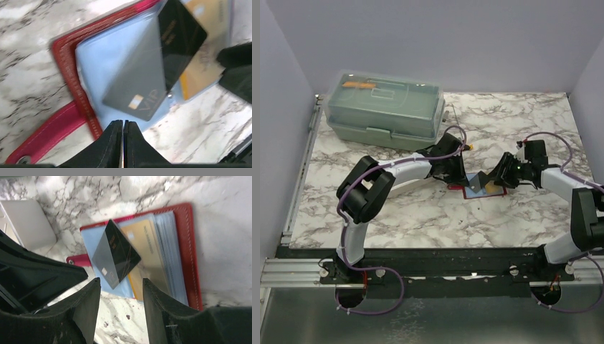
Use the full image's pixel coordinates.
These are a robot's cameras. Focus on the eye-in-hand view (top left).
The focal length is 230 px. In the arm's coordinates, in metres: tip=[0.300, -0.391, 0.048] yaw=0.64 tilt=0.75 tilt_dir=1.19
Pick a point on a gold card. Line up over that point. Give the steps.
Gold card: pixel (207, 25)
Spot straight below the gripper: (109, 114)
Gap right in the image ≈ 0.086 m
Gap up in the image ≈ 0.053 m
Image right, in the arm's axes = (cos(yaw), sin(yaw)) = (cos(0.64), sin(0.64)) = (0.802, 0.597)
Image up, in the arm's axes = (-sin(yaw), cos(yaw)) = (-0.597, 0.802)
Move = gap right * image right + gap up * image up = 0.086 * (0.802, 0.597) + 0.053 * (-0.597, 0.802) = (0.037, 0.094) m
Target = tip + move = (0.300, -0.391) + (0.037, 0.094) = (0.337, -0.297) m
Length of the move = sqrt(0.037^2 + 0.094^2) = 0.101 m
Lined up before moving (within 0.02 m)? 0.101 >= 0.02, so no
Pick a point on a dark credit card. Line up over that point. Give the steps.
Dark credit card: pixel (158, 60)
Spot straight below the gripper: (109, 114)
Gap right in the image ≈ 0.041 m
Gap up in the image ≈ 0.033 m
Image right, in the arm's axes = (cos(yaw), sin(yaw)) = (cos(0.64), sin(0.64)) = (0.802, 0.597)
Image up, in the arm's axes = (-sin(yaw), cos(yaw)) = (-0.597, 0.802)
Move = gap right * image right + gap up * image up = 0.041 * (0.802, 0.597) + 0.033 * (-0.597, 0.802) = (0.013, 0.051) m
Target = tip + move = (0.300, -0.391) + (0.013, 0.051) = (0.313, -0.340) m
Length of the move = sqrt(0.013^2 + 0.051^2) = 0.053 m
Lined up before moving (within 0.02 m)? 0.053 >= 0.02, so no
